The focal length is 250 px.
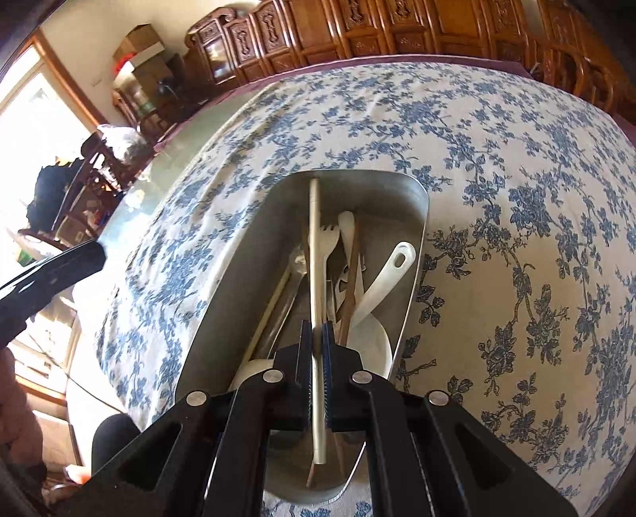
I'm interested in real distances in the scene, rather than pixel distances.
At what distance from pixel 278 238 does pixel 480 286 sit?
164mm

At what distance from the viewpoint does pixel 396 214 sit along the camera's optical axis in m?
0.19

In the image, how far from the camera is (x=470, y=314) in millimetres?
143

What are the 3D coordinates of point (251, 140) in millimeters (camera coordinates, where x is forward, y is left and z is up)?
(368, 111, 217)

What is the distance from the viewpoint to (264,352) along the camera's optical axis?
0.18 m

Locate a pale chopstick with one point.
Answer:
(313, 247)

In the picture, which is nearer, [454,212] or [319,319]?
[319,319]

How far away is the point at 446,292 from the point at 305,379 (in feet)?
0.41

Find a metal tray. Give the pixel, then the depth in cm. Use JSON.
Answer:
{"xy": [413, 207], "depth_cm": 16.6}

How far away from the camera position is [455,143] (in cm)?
22.1

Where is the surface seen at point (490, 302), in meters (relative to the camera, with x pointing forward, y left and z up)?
(0.140, -0.123, -0.024)

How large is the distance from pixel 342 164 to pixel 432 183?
0.10 metres

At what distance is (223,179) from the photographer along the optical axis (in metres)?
0.34

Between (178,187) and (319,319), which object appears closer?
(319,319)

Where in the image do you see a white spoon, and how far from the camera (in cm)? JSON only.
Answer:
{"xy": [381, 278], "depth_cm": 15.6}

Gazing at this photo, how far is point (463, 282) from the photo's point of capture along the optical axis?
0.15m

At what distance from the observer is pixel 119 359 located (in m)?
0.24

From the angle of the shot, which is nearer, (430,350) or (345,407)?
(345,407)

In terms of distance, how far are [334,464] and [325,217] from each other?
0.20 m

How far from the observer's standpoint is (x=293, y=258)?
0.694 ft
